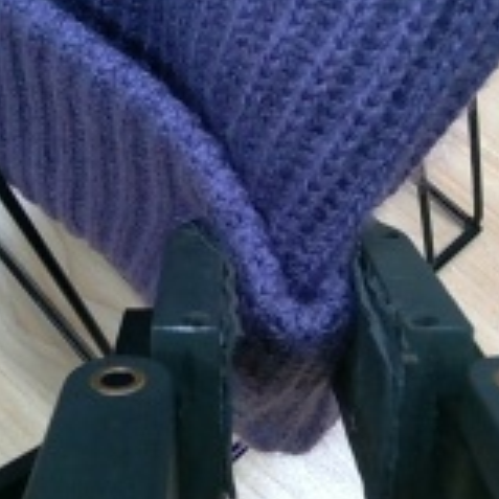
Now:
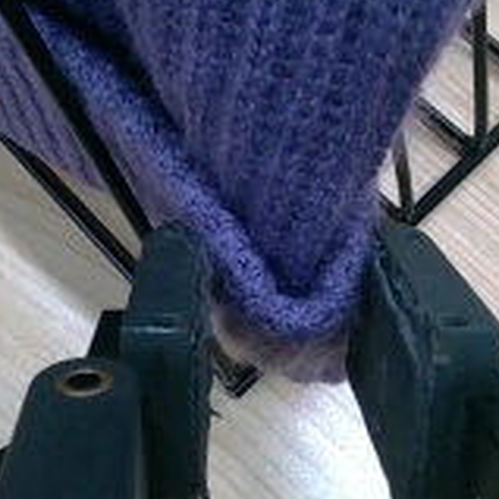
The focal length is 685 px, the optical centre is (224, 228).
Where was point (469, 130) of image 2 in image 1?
hidden
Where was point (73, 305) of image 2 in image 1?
hidden
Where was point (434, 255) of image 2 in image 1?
on the gripper
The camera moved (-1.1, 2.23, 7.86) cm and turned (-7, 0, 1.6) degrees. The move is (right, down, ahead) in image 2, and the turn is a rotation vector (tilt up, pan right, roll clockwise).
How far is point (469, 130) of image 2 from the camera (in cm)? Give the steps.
Match in image 1: hidden, so can't triangulate
Depth by eye ≈ 19.7 cm
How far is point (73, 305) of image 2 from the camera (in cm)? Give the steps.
Match in image 1: hidden, so can't triangulate
Depth by eye ≈ 17.7 cm
